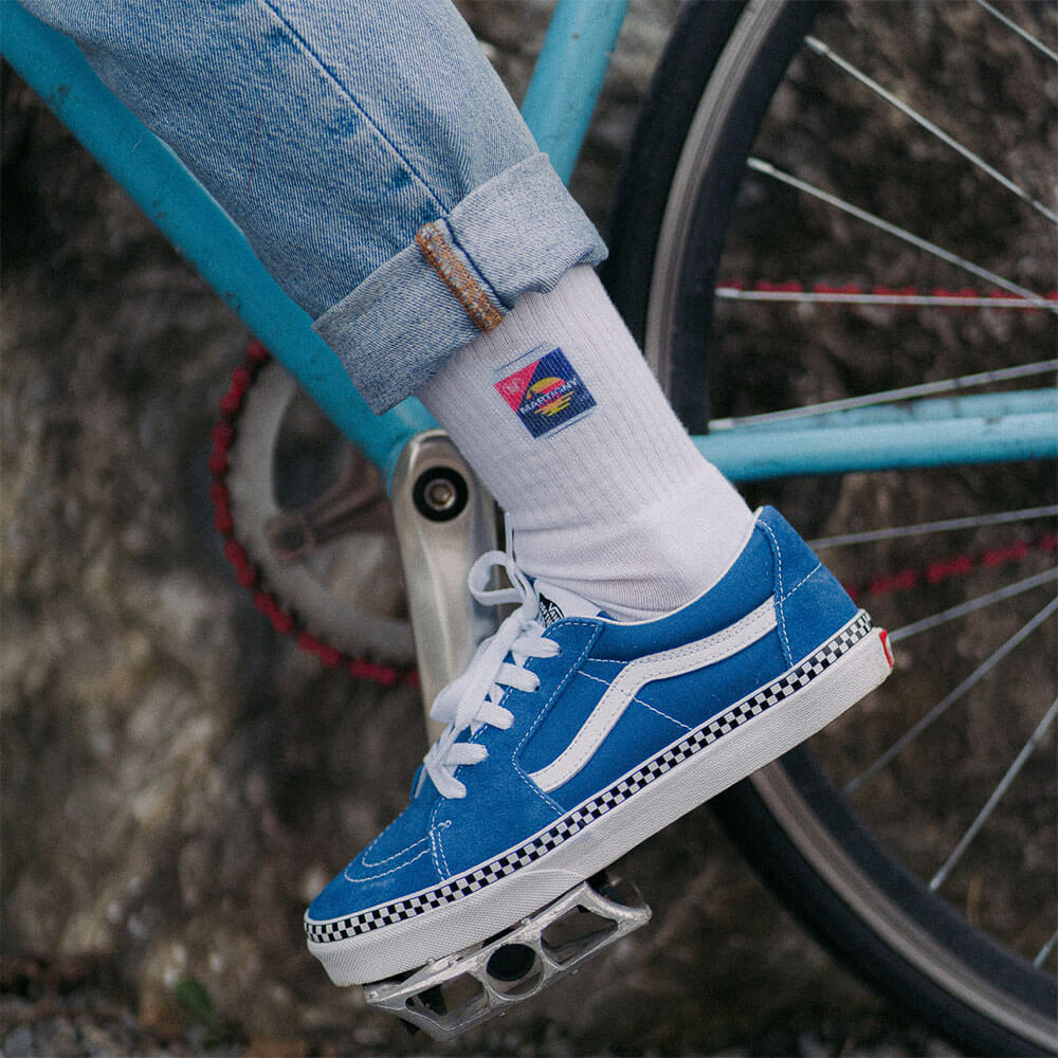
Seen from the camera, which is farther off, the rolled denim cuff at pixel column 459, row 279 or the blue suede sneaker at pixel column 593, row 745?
The blue suede sneaker.
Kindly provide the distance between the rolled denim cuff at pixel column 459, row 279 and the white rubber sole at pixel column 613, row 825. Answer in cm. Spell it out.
Twenty-six centimetres.
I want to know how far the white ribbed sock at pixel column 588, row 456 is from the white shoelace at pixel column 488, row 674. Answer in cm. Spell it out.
Twelve centimetres.
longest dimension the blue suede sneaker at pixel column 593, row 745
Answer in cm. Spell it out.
Twenty-nine centimetres.
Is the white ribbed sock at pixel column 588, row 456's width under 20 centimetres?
Yep.
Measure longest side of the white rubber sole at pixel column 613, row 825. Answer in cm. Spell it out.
Twenty-nine centimetres.
